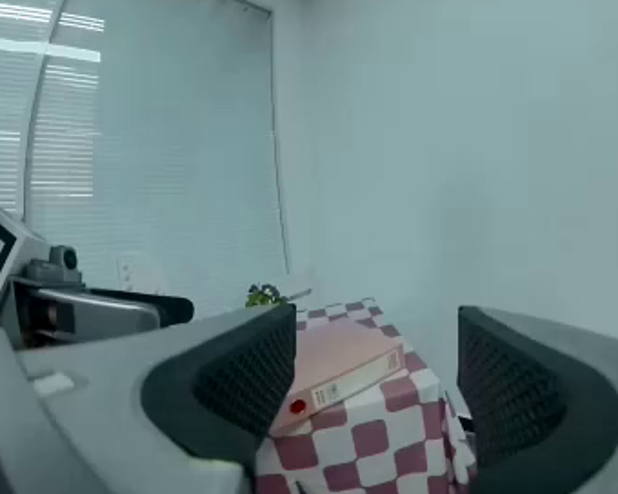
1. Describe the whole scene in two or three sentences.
Two gripper fingers with dark textured pads frame a view of a table covered with a checkered cloth, with a pink binder lying on it. A bit of a green plant shows behind the binder. In the background are a pale plain wall and a window with blinds, and part of another mechanical device is visible on the left.
2. I need the depth offset of the spot at x=444, y=353 relative to the folder at pixel x=349, y=371, please. (Unit: inches)
21 inches.
3. Camera-to-spot at x=335, y=240 range? (Unit: inches)
57 inches.
4. Give me the difference in range between the spot at x=200, y=166 and the spot at x=442, y=200, the first being farther. (Unit: inches)
10 inches.
5. the depth at the spot at x=418, y=104? (Unit: inches)
37 inches.
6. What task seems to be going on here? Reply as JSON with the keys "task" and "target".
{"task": "moving a gripper toward an object, possibly to pick it up", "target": "pink binder"}
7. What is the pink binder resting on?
The pink binder is resting on a table covered with a checkered cloth.
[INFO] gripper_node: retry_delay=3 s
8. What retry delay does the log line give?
3 s
